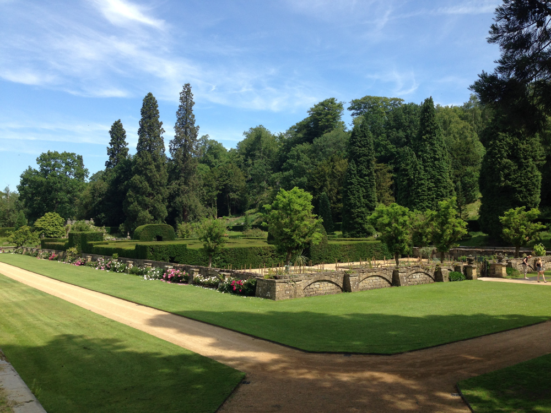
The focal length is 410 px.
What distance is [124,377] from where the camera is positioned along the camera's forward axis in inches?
292

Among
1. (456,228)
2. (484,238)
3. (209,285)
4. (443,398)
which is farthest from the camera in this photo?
(484,238)

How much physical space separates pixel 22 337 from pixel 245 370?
6240 mm

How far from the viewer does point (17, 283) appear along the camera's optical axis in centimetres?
2027

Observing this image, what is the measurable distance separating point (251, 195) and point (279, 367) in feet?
231

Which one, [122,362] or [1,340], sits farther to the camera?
[1,340]

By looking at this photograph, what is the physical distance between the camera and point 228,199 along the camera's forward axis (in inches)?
3120

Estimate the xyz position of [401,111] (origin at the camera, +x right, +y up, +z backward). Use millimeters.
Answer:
(20791, 15627, -66938)

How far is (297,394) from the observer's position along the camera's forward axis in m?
6.67

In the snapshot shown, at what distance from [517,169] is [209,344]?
36.9 metres

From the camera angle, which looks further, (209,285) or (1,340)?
(209,285)

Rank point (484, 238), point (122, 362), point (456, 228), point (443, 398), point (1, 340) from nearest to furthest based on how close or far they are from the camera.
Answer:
point (443, 398)
point (122, 362)
point (1, 340)
point (456, 228)
point (484, 238)

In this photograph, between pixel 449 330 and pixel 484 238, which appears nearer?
pixel 449 330

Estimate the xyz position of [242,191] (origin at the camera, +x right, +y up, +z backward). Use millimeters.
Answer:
(-6301, 2806, -78250)

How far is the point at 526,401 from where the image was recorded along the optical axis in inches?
243

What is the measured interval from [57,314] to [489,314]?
13.9m

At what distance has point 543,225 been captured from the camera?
27891 millimetres

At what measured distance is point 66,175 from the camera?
70750 mm

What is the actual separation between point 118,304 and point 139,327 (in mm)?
3923

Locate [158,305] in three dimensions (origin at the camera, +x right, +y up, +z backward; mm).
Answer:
(-4193, -3561, -14578)

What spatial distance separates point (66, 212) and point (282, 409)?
239 feet

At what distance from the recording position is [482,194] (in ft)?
131

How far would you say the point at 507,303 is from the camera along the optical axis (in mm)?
14852
